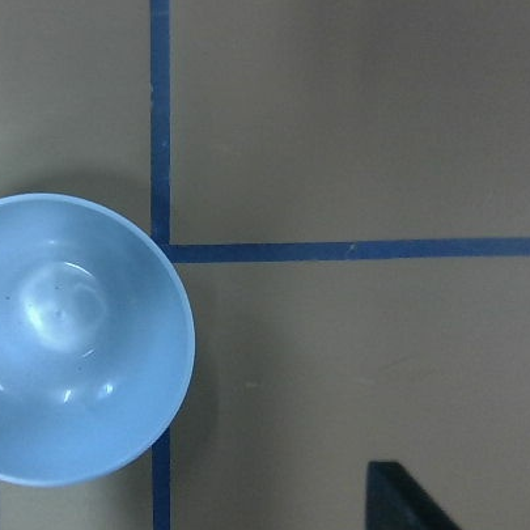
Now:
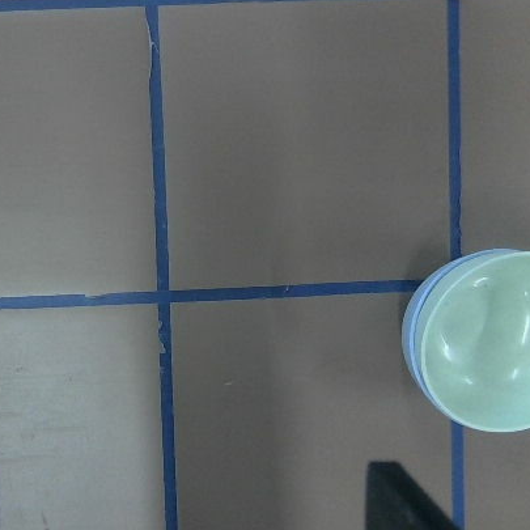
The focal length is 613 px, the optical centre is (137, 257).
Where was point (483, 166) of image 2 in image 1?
out of view
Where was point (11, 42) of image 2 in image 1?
out of view
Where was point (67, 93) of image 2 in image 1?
out of view
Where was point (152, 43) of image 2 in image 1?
out of view
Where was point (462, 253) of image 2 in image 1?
out of view
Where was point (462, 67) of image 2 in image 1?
out of view
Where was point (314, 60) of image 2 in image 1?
out of view
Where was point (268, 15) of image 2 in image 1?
out of view
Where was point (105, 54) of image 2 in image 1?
out of view
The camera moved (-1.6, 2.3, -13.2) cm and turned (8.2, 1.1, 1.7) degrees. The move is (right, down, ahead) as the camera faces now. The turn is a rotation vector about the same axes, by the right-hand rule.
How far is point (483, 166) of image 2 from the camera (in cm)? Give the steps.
Same point in image 1: out of view, so can't triangulate
Depth ~ 49.0 cm
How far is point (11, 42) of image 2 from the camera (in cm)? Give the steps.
Same point in image 1: out of view, so can't triangulate
Depth ~ 47.7 cm
